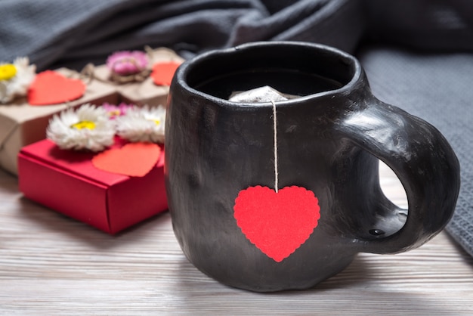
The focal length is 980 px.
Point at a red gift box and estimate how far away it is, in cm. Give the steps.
Location: (89, 187)
Endpoints: (18, 168), (166, 209)
Apparent span = sqrt((166 - 18)^2 + (209 - 168)^2) = 154 px
Actual span: about 8.4 cm
Depth = focal length * actual span / apparent span = 980 * 8.4 / 154 = 53.5 cm
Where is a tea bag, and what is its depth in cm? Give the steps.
Location: (260, 95)
Endpoints: (230, 96), (297, 95)
Apparent span = sqrt((297 - 230)^2 + (96 - 95)^2) = 67 px
Actual span: about 3.2 cm
Depth = focal length * actual span / apparent span = 980 * 3.2 / 67 = 46.8 cm
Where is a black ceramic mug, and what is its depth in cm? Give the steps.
Location: (298, 166)
Endpoints: (165, 144), (457, 196)
Apparent span = sqrt((457 - 165)^2 + (196 - 144)^2) = 297 px
Actual span: about 13.4 cm
Depth = focal length * actual span / apparent span = 980 * 13.4 / 297 = 44.2 cm
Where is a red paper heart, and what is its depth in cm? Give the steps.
Location: (276, 218)
Endpoints: (233, 215), (316, 221)
Apparent span = sqrt((316 - 233)^2 + (221 - 215)^2) = 83 px
Actual span: about 3.8 cm
Depth = focal length * actual span / apparent span = 980 * 3.8 / 83 = 44.9 cm
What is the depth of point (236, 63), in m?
0.497
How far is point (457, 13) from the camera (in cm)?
71.0
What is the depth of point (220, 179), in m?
0.439
